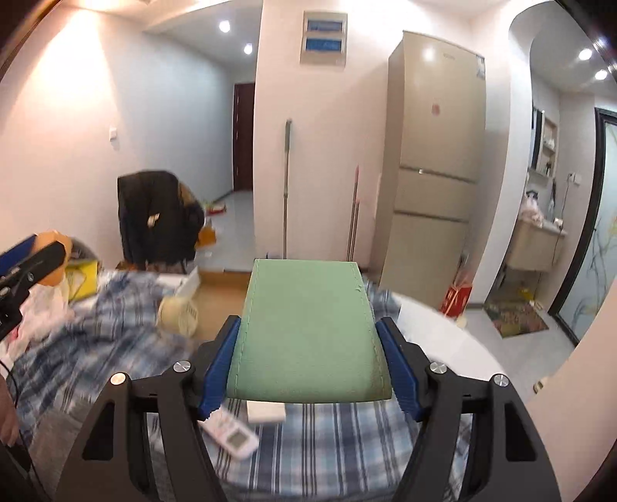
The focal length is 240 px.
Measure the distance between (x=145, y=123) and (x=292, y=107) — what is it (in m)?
1.568

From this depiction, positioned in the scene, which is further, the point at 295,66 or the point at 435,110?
the point at 295,66

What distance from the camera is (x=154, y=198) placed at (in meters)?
1.278

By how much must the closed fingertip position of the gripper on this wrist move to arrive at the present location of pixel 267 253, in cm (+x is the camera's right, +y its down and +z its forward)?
(-33.3, -7.1, 182.7)

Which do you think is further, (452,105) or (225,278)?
(452,105)

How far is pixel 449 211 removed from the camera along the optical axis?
1.162 meters

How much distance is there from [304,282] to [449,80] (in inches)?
54.45

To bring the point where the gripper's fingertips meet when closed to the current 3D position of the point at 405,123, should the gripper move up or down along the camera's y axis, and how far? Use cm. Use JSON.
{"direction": "up", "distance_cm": 71.5}

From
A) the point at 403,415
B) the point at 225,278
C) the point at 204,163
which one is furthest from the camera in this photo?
the point at 204,163

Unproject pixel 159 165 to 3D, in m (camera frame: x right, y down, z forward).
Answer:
(-1.624, -1.006, 2.081)

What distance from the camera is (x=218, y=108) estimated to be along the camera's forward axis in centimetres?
312.9

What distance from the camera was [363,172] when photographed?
5.183 ft

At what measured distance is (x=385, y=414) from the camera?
0.872 ft

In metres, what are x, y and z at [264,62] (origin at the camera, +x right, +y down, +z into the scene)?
(-0.308, -1.396, 1.252)

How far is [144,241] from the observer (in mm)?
1346

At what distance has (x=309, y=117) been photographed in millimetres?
1438

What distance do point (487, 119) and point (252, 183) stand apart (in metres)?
3.944

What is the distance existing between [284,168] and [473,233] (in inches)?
58.20

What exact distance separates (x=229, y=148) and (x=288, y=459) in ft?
14.836

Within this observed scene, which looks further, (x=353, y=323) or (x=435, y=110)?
(x=435, y=110)

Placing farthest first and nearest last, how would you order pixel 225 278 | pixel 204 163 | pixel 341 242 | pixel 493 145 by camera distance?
pixel 204 163 > pixel 341 242 > pixel 493 145 > pixel 225 278

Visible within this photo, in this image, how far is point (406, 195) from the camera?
1168mm

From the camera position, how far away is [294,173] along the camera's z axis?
1634 mm

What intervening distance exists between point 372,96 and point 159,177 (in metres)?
1.534

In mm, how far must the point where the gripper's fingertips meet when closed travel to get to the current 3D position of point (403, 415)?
263

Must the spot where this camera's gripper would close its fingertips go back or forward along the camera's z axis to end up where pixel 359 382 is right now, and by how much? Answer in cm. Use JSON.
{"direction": "back", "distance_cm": 4.3}

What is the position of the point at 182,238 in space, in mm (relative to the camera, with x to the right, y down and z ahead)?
(-839, -129, 1438)
